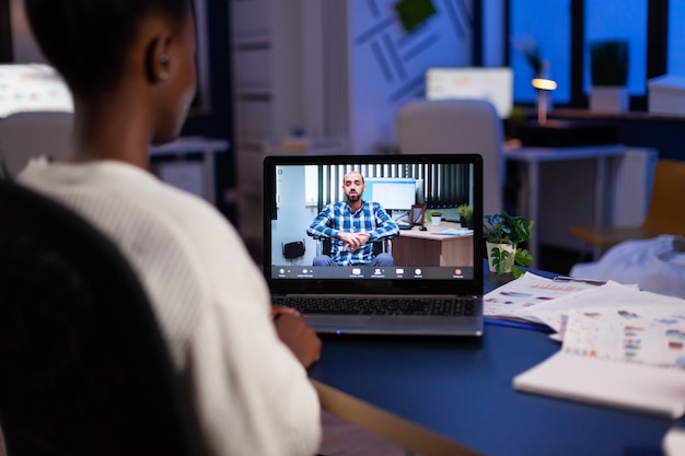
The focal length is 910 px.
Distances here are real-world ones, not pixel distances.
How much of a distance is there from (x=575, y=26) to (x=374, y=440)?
3.17 metres

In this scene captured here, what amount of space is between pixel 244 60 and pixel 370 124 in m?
1.25

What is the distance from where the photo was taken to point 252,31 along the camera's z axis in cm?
598

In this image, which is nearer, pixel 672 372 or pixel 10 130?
pixel 672 372

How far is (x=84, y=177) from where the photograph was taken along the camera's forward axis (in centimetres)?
90

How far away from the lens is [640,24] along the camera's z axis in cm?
477

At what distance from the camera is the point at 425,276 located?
164cm

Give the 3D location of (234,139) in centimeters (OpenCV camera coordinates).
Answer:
(-76, -63, 644)

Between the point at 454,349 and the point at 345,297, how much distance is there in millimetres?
308

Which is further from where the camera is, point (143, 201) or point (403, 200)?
point (403, 200)

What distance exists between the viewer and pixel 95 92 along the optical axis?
924 millimetres

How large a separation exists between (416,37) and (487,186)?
1680mm

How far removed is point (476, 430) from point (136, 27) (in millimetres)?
590

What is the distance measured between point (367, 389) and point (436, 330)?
0.79 feet

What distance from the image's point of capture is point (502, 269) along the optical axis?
6.10ft

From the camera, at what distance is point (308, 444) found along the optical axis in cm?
96

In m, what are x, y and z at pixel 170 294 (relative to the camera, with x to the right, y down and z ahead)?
(-0.16, 0.06, 0.83)

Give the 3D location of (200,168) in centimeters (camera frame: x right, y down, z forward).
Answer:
(-83, -35, 534)

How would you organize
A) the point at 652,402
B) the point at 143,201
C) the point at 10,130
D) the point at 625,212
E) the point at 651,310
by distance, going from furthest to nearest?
the point at 625,212, the point at 10,130, the point at 651,310, the point at 652,402, the point at 143,201

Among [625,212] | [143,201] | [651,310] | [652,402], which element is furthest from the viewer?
[625,212]

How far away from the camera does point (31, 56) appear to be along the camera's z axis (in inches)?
214

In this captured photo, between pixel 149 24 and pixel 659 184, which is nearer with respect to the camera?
pixel 149 24

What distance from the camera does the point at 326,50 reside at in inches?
217
